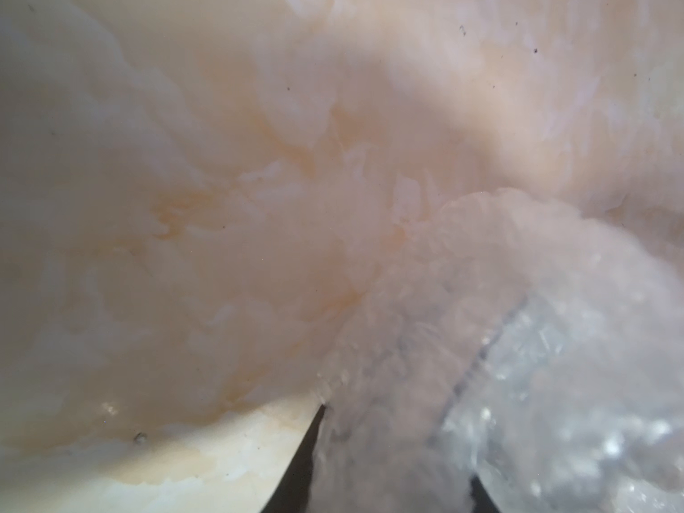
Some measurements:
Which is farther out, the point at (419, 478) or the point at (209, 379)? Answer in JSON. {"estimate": "point at (209, 379)"}
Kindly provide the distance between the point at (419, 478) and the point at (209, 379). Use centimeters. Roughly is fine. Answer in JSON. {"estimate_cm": 7}
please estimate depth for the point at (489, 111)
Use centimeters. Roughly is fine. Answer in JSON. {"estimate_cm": 12}
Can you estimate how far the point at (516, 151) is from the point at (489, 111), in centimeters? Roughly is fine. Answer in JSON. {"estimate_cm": 2}
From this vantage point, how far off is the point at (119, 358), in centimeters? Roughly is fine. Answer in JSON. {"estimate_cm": 9}
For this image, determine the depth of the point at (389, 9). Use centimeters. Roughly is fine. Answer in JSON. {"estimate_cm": 10}
